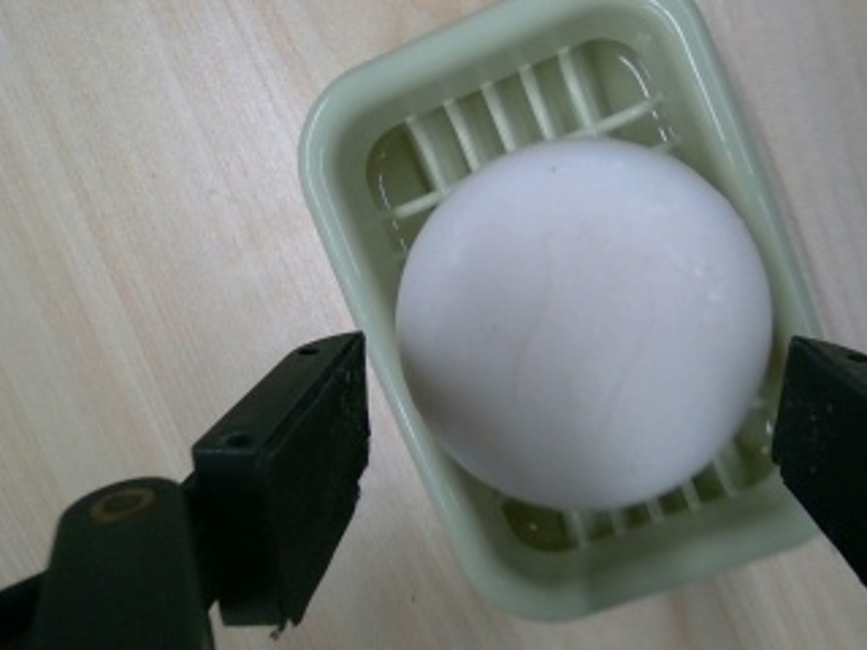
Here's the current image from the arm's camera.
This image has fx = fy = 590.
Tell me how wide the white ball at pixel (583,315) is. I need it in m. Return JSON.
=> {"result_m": 0.064}
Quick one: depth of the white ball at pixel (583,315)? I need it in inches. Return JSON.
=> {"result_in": 3.8}
